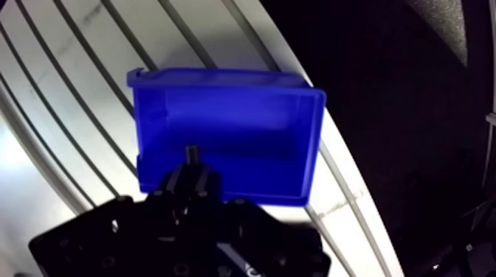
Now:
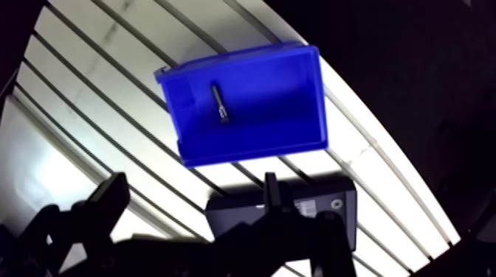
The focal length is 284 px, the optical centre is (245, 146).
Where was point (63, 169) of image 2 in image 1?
[13, 151]
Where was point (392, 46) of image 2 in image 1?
[380, 91]
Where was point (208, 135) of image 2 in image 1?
[173, 158]
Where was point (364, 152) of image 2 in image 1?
[340, 208]
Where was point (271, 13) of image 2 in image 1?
[277, 36]
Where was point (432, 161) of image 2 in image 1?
[394, 210]
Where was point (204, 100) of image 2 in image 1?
[177, 117]
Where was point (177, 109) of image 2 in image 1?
[144, 120]
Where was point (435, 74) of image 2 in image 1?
[416, 126]
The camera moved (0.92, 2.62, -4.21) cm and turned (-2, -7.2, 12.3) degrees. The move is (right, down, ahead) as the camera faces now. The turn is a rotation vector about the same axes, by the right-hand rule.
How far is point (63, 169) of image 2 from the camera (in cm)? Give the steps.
Same point in image 1: (13, 151)
Lens distortion: too large to triangulate
Depth ≈ 39.6 cm
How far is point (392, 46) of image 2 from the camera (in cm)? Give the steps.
Same point in image 1: (380, 91)
Lens distortion: too large to triangulate
Depth ≈ 110.9 cm
